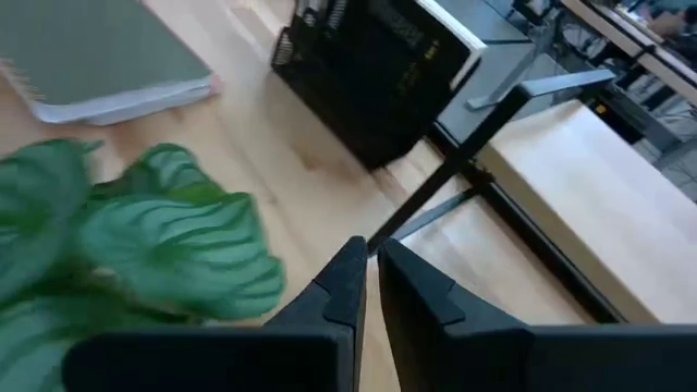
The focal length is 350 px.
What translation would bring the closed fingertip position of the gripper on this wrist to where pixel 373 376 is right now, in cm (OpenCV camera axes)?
(0.8, 10.7, 13.6)

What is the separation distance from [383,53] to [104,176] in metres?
0.267

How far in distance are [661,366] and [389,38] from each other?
1.166ft

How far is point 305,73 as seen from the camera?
0.405m

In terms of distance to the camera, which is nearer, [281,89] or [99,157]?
[99,157]

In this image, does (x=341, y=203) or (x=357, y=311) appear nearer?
(x=357, y=311)

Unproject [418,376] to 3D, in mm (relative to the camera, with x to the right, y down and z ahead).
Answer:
(14, 35, 68)

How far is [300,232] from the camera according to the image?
0.292 meters

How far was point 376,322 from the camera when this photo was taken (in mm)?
271

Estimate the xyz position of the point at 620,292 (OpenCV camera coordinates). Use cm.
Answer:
(13.7, 4.9, 17.6)

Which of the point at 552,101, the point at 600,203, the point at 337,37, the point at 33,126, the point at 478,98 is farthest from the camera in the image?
the point at 478,98

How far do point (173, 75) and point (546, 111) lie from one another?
0.297 metres

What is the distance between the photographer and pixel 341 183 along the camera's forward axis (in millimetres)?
347

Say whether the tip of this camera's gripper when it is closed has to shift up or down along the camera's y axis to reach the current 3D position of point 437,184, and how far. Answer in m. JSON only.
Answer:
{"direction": "up", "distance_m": 0.025}

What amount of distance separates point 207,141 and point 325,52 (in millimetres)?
163

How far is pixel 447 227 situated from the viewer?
37.3 centimetres

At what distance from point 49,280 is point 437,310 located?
101 millimetres

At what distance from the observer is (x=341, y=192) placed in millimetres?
340

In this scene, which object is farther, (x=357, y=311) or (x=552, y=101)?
(x=552, y=101)

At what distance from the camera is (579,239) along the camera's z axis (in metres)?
0.183

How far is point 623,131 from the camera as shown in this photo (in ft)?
6.775

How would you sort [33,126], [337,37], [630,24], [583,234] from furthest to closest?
[630,24], [337,37], [33,126], [583,234]

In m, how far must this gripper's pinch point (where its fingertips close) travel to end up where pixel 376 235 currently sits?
0.181

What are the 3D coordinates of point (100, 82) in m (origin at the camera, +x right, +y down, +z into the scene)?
(-0.174, -0.080, 0.248)

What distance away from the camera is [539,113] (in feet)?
0.868

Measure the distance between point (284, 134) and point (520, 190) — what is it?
0.231m

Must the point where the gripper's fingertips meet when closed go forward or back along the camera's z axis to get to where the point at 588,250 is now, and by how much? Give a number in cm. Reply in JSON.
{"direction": "forward", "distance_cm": 7.2}
